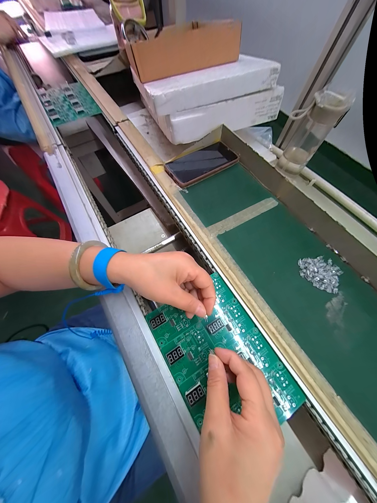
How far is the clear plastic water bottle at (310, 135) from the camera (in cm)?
40.9
